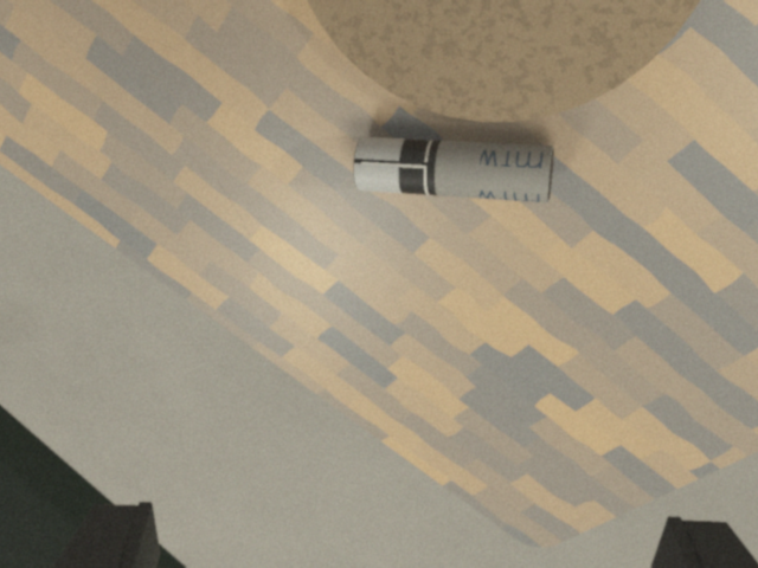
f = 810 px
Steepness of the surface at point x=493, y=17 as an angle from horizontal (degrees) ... 0 degrees
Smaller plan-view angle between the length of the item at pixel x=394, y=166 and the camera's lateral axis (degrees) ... 4 degrees
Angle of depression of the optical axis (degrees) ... 50 degrees
